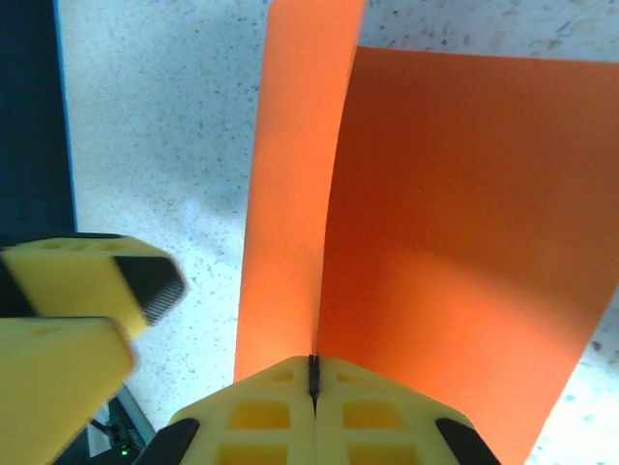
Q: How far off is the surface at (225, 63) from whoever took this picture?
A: 20.3 centimetres
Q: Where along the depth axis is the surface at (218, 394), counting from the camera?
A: 7.1 centimetres
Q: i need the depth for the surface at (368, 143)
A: 13.3 centimetres
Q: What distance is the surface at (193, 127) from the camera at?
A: 23.9 centimetres
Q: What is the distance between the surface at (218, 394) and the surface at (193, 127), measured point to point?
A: 20.3 centimetres
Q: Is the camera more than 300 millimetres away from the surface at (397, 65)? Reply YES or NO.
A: NO
